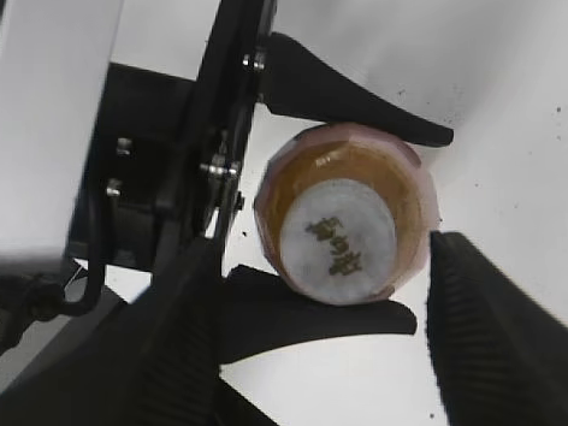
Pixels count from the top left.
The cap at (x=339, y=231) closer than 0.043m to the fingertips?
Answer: Yep
